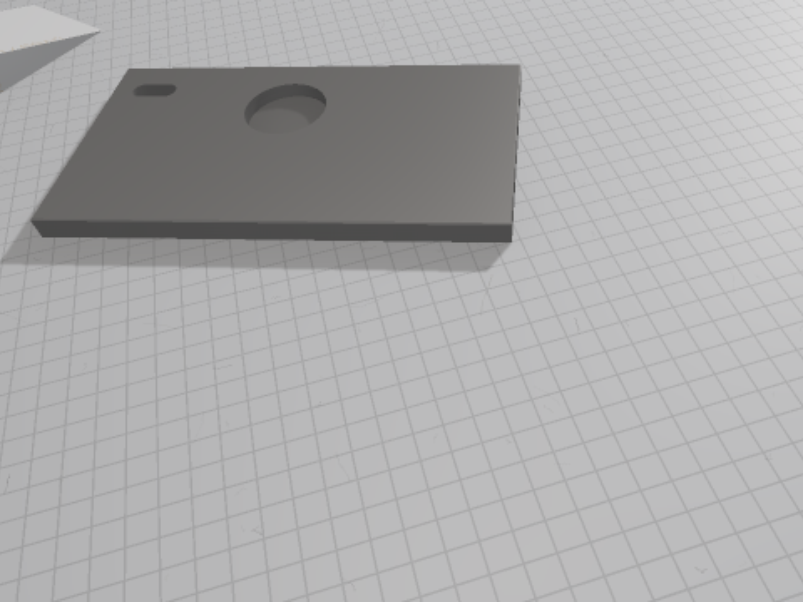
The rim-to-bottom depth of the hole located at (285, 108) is 0.6 cm.
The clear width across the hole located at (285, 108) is 3.2 cm.
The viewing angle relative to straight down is 41°.
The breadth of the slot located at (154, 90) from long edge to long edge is 0.8 cm.
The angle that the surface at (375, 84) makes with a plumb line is 90°.
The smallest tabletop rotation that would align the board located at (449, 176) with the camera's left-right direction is 8°.
